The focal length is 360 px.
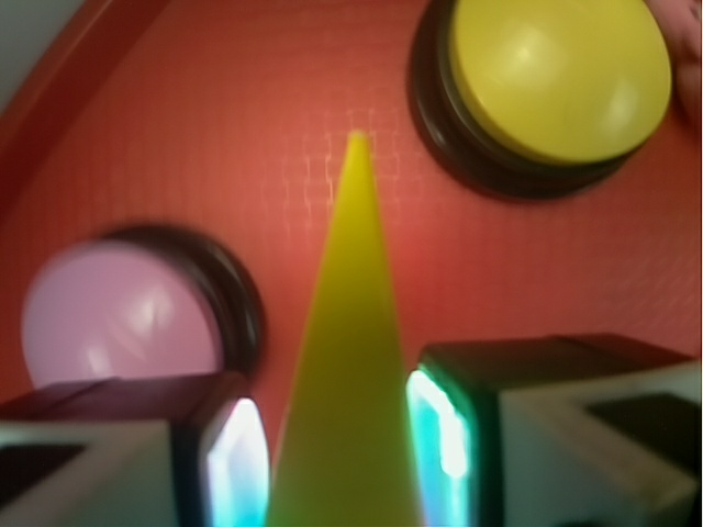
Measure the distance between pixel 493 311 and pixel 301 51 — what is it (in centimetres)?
12.3

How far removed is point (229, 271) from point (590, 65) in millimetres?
132

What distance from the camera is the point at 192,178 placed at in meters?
0.139

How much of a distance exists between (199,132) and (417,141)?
0.083m

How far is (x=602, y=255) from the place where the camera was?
0.135 m

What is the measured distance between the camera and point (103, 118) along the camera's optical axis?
13.7cm

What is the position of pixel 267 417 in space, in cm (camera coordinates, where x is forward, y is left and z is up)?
(14.7, 2.7, -6.1)

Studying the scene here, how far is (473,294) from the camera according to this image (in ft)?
0.455

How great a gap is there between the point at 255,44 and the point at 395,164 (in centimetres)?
6.9

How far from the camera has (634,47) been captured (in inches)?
3.73

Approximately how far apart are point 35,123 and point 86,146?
0.024 metres

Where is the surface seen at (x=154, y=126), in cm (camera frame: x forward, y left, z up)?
(13.7, 7.0, 5.5)

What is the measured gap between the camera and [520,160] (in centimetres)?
10.8

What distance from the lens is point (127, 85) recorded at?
136mm

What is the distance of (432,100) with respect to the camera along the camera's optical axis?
113 mm

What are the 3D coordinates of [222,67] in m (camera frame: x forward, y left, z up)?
(0.133, 0.042, 0.076)

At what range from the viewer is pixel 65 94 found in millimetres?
134

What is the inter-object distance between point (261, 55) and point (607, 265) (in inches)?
6.13
